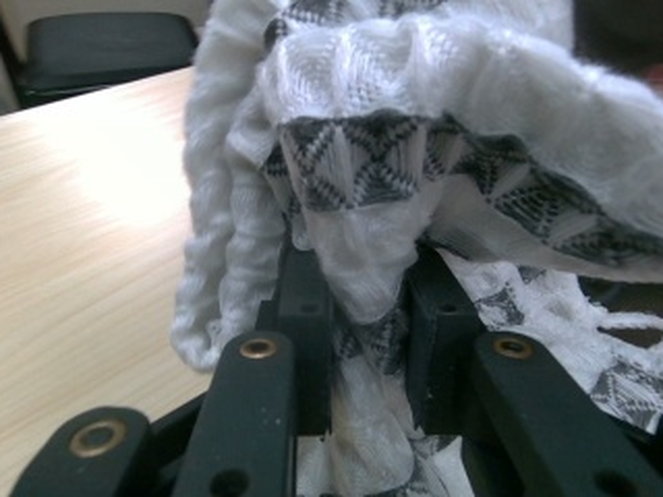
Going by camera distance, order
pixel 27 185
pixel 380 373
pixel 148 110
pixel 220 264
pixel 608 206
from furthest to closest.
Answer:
1. pixel 148 110
2. pixel 27 185
3. pixel 220 264
4. pixel 380 373
5. pixel 608 206

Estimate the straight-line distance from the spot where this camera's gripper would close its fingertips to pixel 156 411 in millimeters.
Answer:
143

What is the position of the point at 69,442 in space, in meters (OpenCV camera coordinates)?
(-0.033, 0.024, 0.054)

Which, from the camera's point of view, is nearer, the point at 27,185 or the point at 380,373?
the point at 380,373

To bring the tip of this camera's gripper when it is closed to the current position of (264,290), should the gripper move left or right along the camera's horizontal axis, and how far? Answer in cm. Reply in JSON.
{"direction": "left", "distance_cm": 2.2}

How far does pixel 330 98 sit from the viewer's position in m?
0.07

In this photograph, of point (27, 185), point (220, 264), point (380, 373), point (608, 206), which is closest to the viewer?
point (608, 206)

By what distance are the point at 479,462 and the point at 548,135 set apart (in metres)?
0.05

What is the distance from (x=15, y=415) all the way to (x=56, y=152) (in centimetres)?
21.3

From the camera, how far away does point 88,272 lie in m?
0.26

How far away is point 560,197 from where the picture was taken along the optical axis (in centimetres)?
7.2

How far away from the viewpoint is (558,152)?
0.07 m

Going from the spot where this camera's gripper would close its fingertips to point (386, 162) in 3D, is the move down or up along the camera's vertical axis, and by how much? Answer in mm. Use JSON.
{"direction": "up", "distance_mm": 21}

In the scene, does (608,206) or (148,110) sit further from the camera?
(148,110)

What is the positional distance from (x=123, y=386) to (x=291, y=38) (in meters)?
0.20

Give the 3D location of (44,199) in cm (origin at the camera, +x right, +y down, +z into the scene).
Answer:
(-19.4, -3.3, 29.6)

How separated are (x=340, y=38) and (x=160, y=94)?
0.39 metres

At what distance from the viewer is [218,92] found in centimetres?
9.1

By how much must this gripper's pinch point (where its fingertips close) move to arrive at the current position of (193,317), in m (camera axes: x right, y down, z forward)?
(-0.044, 0.012, 0.009)

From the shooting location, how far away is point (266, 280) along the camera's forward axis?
0.10 metres

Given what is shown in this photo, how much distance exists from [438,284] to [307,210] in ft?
0.09

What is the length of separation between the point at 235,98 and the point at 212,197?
0.02 meters

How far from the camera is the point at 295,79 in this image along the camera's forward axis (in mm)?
71

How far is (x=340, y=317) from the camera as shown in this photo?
8.7 cm

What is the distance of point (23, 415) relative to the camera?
19.6 centimetres

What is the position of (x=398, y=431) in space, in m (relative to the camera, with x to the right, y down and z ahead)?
(0.013, 0.035, 0.085)

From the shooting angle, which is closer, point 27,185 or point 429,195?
point 429,195
